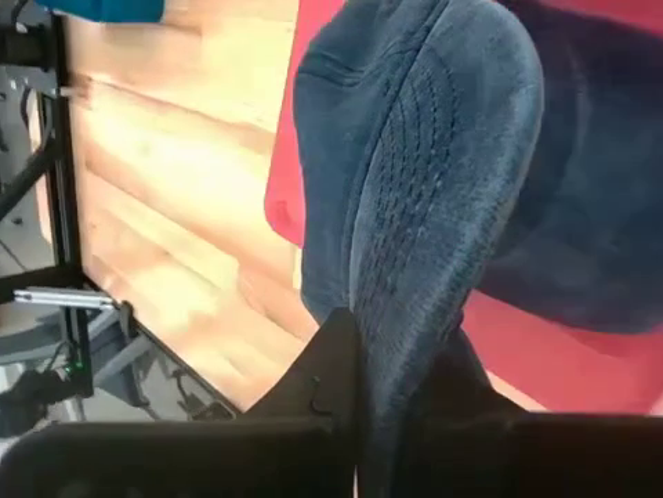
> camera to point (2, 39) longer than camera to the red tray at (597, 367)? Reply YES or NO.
YES
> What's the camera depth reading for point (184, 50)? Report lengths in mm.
464 mm
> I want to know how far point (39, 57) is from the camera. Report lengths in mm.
633 mm
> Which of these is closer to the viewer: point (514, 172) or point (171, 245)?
point (514, 172)
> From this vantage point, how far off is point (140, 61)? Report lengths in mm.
522 mm
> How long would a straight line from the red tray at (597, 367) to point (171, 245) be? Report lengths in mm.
473 mm
